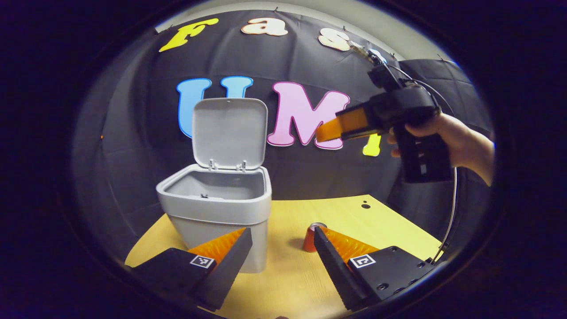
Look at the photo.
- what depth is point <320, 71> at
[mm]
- Approximately 479 millimetres.
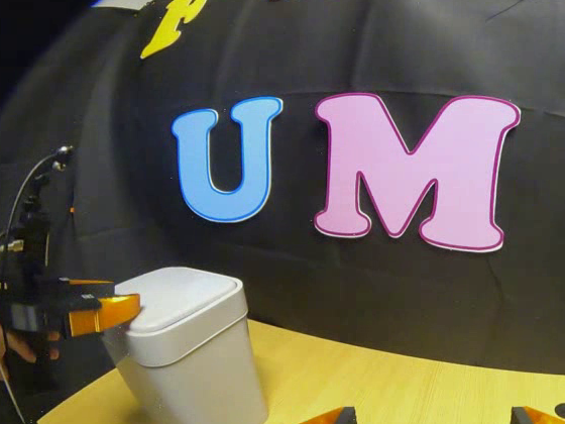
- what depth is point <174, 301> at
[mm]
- Approximately 413 millimetres.
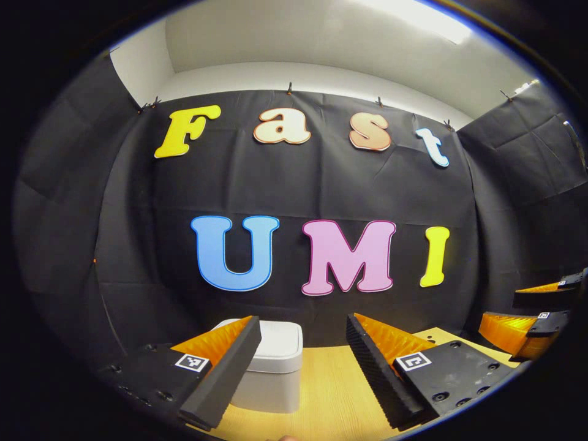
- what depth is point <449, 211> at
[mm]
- Approximately 679 millimetres.
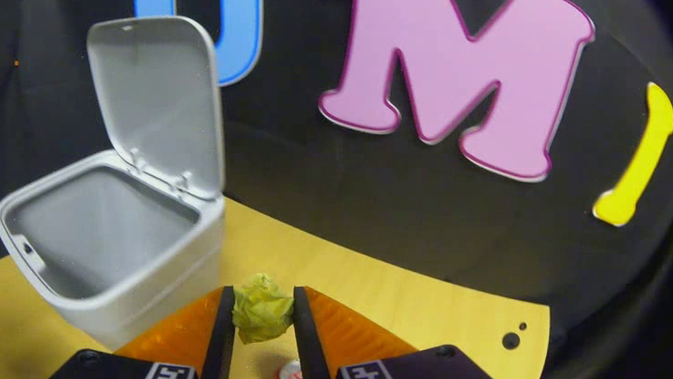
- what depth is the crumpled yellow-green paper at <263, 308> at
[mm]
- Approximately 121 millimetres.
